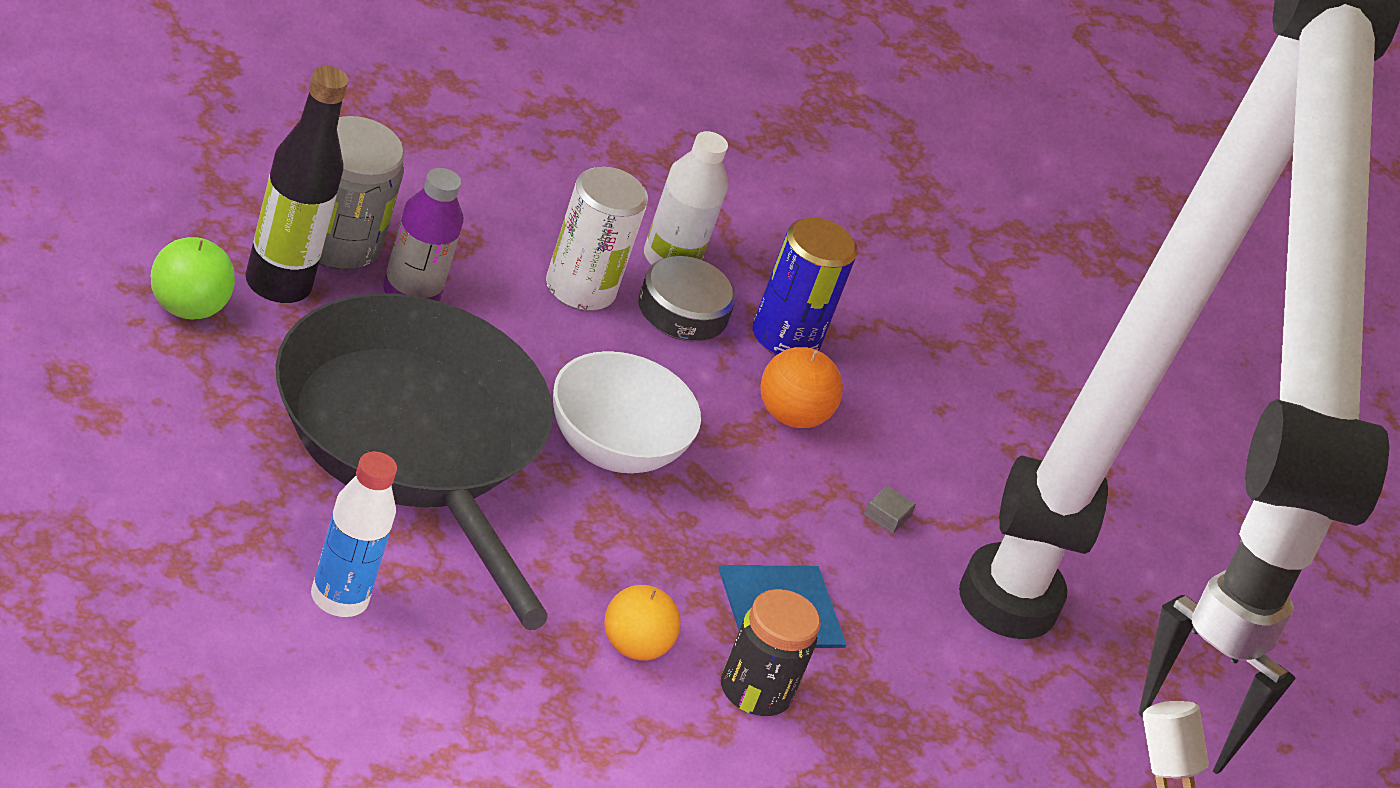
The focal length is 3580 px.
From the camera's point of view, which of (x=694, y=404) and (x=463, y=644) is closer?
(x=463, y=644)

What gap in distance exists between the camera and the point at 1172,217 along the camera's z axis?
11.778 feet

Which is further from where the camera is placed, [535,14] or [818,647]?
[535,14]

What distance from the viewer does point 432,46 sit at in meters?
3.468

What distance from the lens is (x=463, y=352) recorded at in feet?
10.264

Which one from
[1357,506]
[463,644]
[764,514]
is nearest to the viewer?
[1357,506]

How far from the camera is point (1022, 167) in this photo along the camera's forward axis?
11.758ft

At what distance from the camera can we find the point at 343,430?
9.958 feet

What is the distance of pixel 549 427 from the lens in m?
3.046

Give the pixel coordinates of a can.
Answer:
[596, 238]

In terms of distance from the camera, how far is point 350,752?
9.117ft

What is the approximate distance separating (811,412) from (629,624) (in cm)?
35.0

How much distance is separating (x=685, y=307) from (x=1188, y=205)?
638 millimetres

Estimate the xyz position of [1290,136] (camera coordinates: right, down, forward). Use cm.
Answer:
(43.2, -18.9, 262.4)

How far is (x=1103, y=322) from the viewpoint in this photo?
3.434 metres

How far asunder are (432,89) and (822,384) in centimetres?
52.8

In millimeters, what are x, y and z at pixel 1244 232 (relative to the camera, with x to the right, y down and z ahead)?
(413, -122, 2718)

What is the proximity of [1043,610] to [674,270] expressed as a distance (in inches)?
18.84

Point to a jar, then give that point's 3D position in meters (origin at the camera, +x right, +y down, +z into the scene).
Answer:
(363, 193), at (-0.294, -0.175, 3.128)
